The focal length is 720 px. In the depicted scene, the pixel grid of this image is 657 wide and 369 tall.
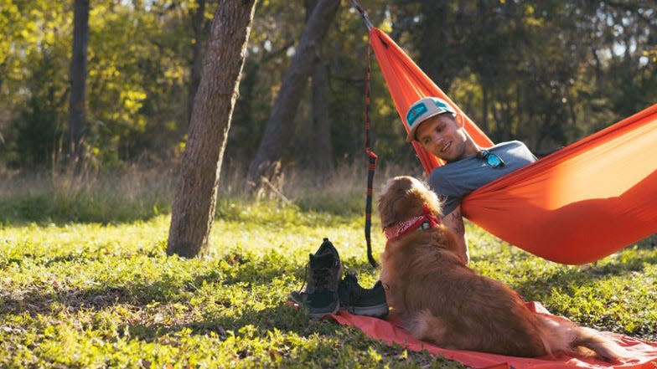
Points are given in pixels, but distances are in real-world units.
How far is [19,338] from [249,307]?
1.36 metres

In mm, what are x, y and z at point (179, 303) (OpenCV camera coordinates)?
(-923, 739, 4469)

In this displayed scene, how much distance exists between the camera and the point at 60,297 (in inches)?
173

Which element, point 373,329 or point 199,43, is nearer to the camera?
point 373,329

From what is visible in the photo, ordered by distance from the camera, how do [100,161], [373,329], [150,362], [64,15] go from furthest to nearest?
[64,15], [100,161], [373,329], [150,362]

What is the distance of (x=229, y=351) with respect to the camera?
3492mm

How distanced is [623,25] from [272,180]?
12.6 metres

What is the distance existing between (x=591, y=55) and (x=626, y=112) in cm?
409

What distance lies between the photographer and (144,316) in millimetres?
4141

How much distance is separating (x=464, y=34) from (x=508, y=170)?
15.0 meters

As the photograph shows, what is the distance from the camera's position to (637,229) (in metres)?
4.24

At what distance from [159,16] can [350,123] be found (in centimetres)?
687

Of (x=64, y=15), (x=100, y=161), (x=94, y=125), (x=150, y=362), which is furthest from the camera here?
(x=64, y=15)

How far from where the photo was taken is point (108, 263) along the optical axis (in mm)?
5383

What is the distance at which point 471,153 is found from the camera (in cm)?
477

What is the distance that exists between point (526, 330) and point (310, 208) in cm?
789

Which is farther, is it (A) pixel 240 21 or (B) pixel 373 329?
(A) pixel 240 21

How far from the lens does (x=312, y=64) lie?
1311cm

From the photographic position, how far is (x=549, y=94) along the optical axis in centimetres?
2106

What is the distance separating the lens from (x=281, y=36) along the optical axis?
72.5 ft

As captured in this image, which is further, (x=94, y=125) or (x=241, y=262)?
(x=94, y=125)

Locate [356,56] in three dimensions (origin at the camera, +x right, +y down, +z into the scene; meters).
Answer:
(0.81, -3.70, 20.75)

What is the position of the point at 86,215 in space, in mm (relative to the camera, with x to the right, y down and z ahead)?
(-3099, 397, 9227)
